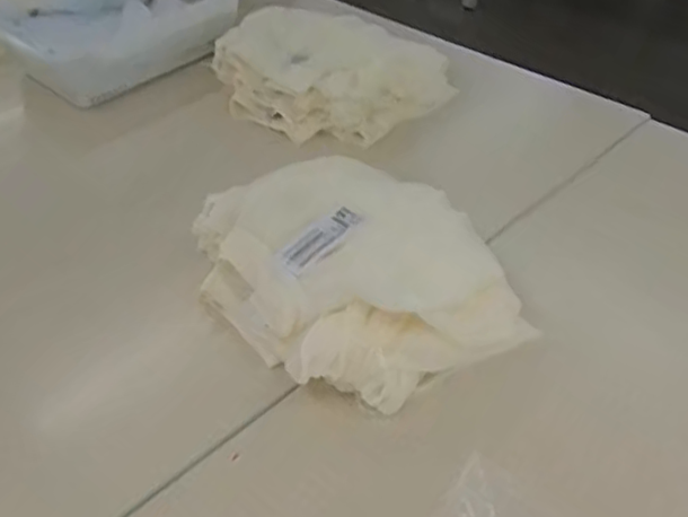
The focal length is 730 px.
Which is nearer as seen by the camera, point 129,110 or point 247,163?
point 129,110

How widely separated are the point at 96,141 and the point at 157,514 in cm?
78.9

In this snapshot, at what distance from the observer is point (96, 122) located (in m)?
1.264

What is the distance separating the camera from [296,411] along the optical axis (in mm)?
774

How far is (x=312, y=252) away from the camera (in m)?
0.851

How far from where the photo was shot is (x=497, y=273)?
82.8 centimetres

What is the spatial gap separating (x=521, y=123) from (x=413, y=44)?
22.6 centimetres

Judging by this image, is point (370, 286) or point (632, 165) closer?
point (370, 286)

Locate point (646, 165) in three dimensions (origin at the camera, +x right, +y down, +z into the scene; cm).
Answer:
(42.4, -13.0, 102.5)

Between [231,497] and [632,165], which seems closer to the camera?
[231,497]

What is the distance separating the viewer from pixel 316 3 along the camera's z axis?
4.403ft

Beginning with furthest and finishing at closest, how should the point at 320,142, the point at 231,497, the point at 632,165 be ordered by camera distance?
the point at 320,142
the point at 632,165
the point at 231,497

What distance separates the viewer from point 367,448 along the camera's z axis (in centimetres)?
73.5

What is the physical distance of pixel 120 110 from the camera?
49.96 inches

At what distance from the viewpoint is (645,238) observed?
1042mm

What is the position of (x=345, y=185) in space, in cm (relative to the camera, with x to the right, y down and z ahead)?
(0.2, -9.0, 90.6)

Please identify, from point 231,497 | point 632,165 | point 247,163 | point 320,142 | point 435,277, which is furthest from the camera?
point 247,163

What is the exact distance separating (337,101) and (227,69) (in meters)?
0.211

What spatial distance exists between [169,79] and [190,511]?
2.703ft

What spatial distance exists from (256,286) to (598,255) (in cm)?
50.5

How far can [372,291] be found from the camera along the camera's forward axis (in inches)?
32.32

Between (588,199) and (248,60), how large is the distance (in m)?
0.563

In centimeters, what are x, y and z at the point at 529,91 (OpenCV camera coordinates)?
(30.8, -27.7, 121.6)
